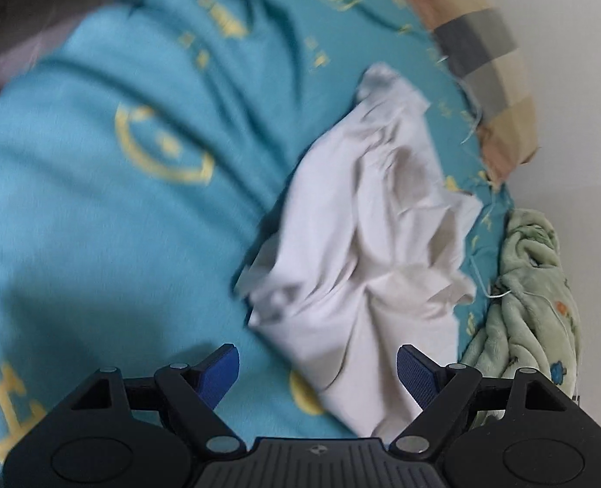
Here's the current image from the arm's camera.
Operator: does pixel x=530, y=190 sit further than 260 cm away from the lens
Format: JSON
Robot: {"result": false}
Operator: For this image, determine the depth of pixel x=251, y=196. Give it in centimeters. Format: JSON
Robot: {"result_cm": 21.1}
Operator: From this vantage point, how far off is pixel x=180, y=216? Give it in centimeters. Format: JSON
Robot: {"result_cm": 17.9}
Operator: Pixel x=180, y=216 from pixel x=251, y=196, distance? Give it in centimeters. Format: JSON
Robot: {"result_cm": 5.1}
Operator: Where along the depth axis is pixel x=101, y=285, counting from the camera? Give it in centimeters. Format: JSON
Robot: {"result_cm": 14.3}
